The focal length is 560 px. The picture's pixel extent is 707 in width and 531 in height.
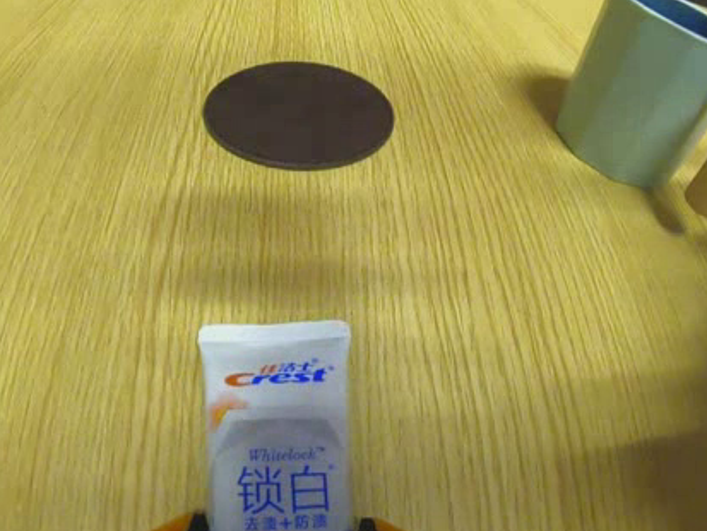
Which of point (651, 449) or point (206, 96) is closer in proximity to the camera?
point (651, 449)

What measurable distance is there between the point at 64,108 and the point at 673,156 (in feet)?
1.11

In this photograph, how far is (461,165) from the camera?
0.878ft

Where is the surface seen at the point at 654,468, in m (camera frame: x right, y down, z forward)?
(0.122, 0.087, 0.179)

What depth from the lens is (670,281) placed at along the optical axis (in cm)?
24.0

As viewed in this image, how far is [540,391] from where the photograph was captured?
0.19 metres

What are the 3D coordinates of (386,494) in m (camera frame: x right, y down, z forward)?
(0.012, 0.083, 0.163)

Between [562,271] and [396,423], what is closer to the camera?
[396,423]

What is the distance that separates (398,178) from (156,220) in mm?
112

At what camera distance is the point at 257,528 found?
0.13 metres

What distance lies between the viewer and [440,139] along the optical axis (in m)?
0.28

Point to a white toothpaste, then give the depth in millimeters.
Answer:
(279, 523), 136 millimeters

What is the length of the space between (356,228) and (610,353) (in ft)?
0.41

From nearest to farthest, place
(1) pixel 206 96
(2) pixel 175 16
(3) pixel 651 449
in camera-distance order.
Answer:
(3) pixel 651 449, (1) pixel 206 96, (2) pixel 175 16

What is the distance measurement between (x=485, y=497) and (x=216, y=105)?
24.1 cm

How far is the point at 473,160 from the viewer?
10.68 inches

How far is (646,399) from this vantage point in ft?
0.65

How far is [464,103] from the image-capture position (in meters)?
0.30
